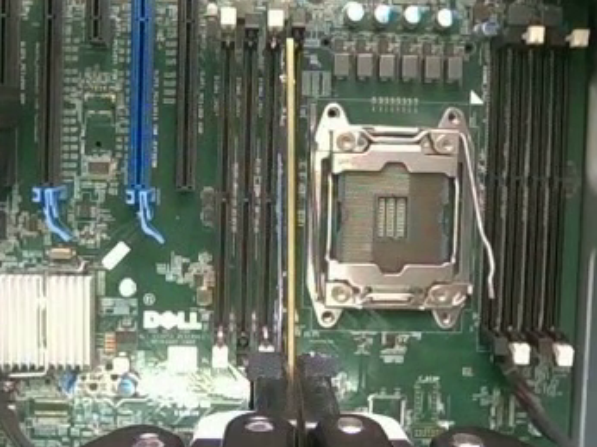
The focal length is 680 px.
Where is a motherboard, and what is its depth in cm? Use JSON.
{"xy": [164, 223], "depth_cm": 31.4}
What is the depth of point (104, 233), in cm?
31.3
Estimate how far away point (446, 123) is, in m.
0.32
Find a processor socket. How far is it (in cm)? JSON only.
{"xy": [390, 214], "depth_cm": 31.5}
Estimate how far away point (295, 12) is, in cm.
30.1
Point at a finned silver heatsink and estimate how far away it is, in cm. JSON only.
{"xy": [42, 313], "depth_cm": 30.8}
